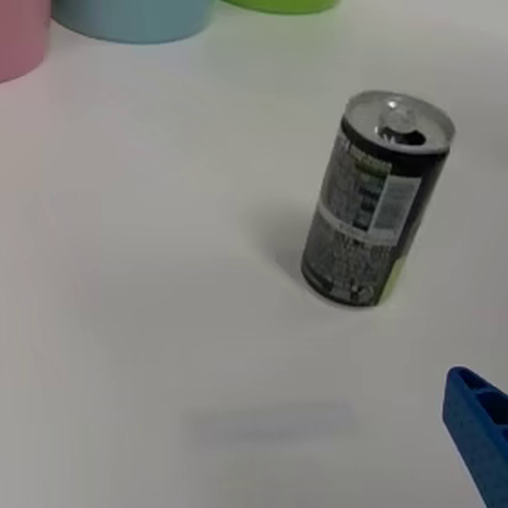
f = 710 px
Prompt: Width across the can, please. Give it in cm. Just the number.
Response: 4.9

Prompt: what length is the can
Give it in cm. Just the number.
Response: 11.1

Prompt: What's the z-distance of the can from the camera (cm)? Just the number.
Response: 32.2

